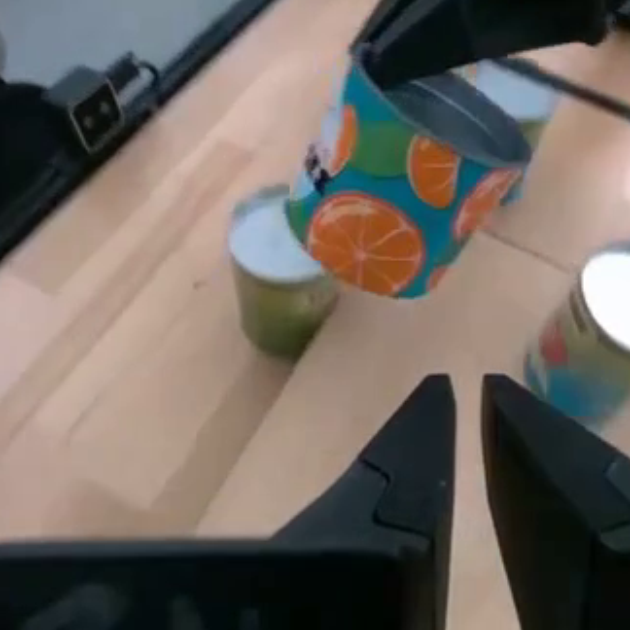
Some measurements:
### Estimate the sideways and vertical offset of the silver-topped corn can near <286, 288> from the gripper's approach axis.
Left: 8 centimetres / down: 6 centimetres

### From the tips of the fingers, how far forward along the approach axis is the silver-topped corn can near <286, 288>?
About 24 centimetres

